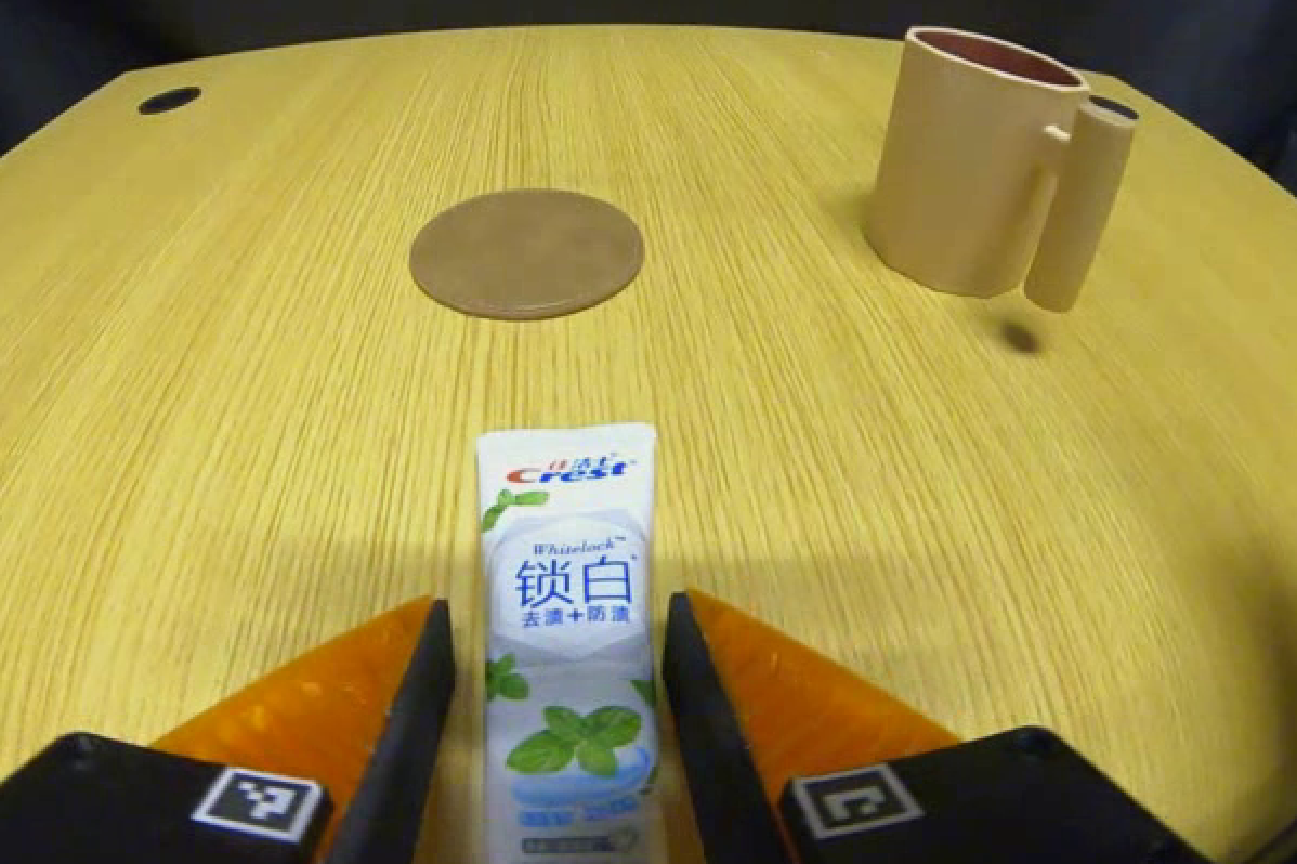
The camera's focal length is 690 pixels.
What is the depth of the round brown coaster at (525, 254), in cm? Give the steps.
True size: about 9.1 cm
Edge pixels: (410, 255), (644, 255)
Size in the image = 644 - 410 = 234 px
Distance from the camera = focal length * true size / size in the image = 690 * 9.1 / 234 = 26.8 cm
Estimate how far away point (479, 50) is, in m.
0.504
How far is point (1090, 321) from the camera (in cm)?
22.8
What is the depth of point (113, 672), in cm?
12.6
